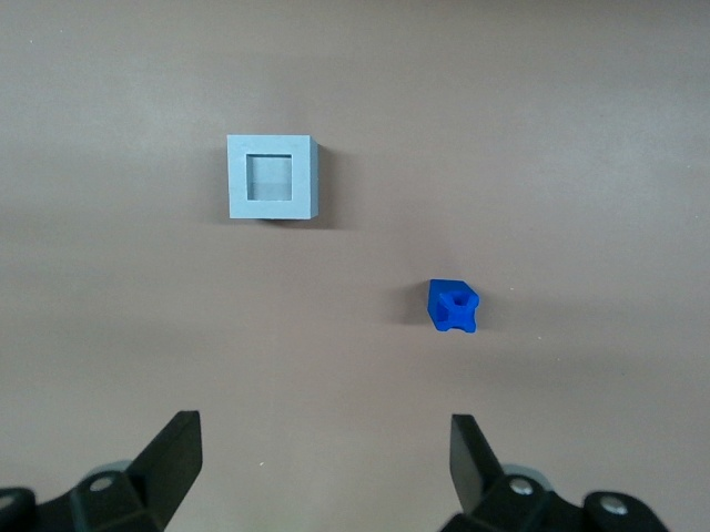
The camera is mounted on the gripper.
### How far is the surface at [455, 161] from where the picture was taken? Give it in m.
0.536

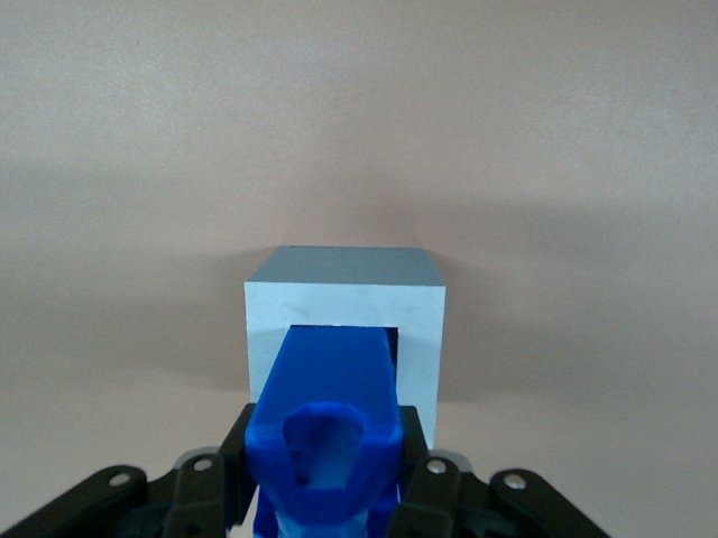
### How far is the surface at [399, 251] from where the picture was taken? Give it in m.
0.258

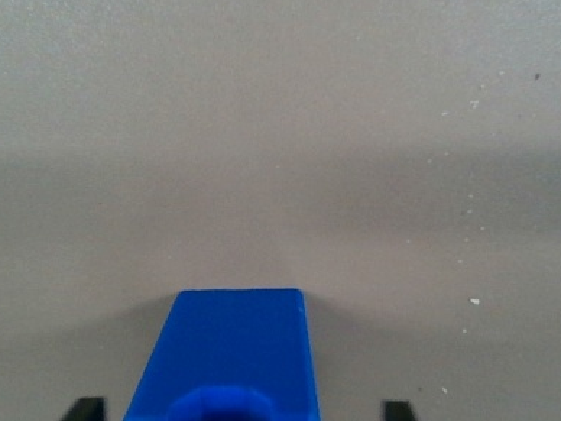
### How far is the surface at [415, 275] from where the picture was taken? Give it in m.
0.200

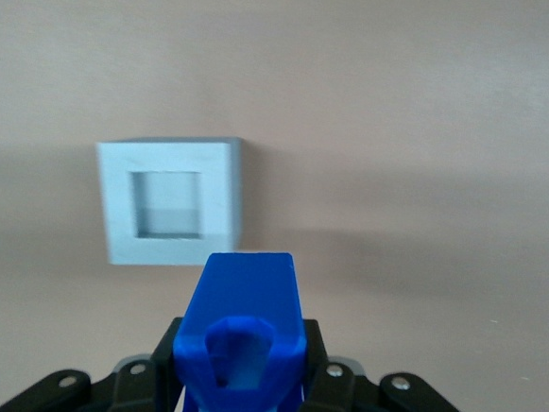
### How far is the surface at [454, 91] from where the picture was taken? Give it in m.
0.315

